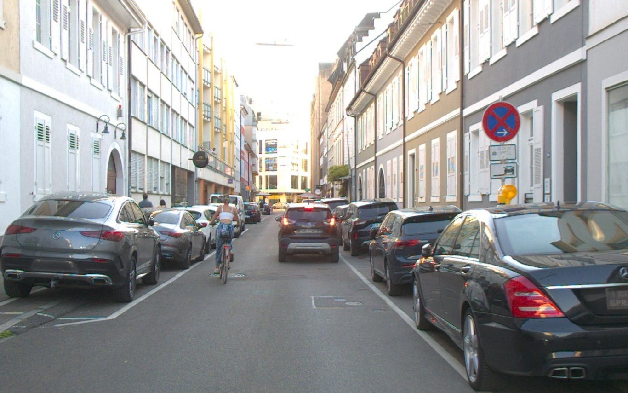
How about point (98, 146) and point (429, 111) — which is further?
point (429, 111)

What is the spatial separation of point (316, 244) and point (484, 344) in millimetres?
13755

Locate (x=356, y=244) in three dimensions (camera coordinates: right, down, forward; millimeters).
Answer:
(1333, 1426, 23025)

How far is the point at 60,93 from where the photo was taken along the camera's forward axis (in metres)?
19.7

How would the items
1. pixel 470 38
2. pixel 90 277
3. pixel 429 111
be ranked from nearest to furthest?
pixel 90 277
pixel 470 38
pixel 429 111

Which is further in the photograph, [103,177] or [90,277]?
[103,177]

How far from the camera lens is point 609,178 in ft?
42.0

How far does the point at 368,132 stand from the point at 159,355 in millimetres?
42823

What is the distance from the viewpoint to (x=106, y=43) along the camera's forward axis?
2478cm

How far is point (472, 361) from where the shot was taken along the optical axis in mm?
7108

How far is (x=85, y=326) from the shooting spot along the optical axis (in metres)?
9.72

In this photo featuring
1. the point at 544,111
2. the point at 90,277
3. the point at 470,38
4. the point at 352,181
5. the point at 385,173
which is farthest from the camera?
the point at 352,181

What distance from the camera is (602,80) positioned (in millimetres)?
13287

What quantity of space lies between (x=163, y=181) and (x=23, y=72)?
2017 centimetres

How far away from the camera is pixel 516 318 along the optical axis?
537cm

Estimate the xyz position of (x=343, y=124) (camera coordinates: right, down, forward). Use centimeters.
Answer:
(272, -642, 6925)

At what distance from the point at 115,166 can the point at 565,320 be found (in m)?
23.9

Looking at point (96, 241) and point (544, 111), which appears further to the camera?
point (544, 111)

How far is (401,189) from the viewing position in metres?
35.7

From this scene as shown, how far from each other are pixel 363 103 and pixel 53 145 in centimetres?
3311

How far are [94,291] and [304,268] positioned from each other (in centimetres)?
722

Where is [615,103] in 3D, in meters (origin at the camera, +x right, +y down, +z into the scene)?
(5.14, -1.51, 12.76)

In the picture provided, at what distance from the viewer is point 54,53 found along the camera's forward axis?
19.2 metres
